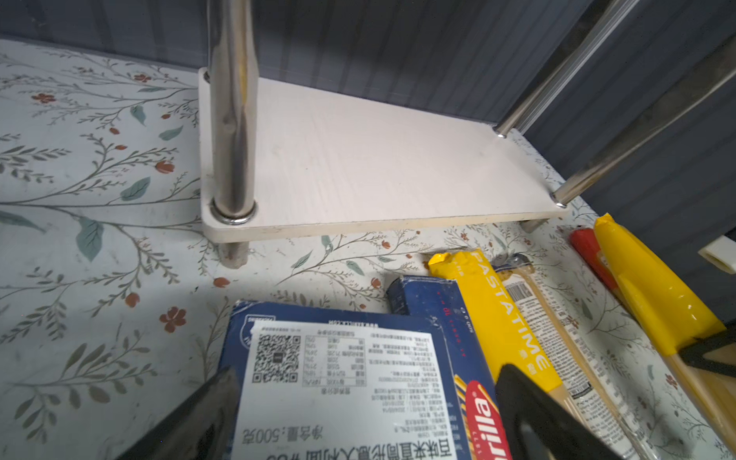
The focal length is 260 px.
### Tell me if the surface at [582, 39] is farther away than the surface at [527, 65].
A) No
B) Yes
A) No

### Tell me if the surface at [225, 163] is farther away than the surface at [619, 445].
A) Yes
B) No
B) No

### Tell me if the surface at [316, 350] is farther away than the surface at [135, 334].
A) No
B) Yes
A) No

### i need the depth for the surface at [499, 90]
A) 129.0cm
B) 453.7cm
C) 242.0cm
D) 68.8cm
D) 68.8cm

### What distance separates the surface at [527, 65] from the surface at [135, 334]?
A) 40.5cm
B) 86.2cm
B) 86.2cm

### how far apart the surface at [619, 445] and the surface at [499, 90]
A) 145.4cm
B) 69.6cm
B) 69.6cm

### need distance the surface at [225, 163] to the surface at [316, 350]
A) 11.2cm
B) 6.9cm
A) 11.2cm

